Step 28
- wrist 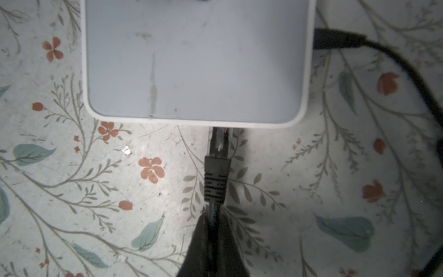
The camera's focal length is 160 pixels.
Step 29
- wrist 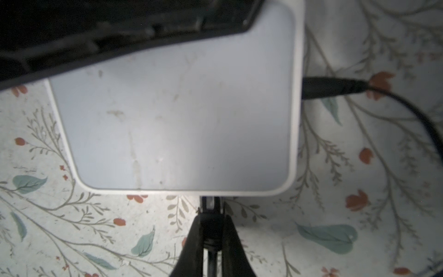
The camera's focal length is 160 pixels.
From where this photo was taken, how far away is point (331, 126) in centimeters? 7.6
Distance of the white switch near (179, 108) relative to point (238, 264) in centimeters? 6.4
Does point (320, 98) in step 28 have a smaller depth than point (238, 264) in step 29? No.
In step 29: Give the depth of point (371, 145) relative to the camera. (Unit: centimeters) 7.6
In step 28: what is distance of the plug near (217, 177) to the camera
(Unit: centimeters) 7.9
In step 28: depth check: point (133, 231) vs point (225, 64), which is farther point (133, 231)
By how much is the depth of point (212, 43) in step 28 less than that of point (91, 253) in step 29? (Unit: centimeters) 4.8
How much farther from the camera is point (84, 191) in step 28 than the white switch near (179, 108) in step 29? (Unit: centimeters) 3.7
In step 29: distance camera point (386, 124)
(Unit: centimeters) 7.3
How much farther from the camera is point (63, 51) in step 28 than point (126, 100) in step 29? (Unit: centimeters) 3.0
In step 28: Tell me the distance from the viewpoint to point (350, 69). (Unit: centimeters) 8.4
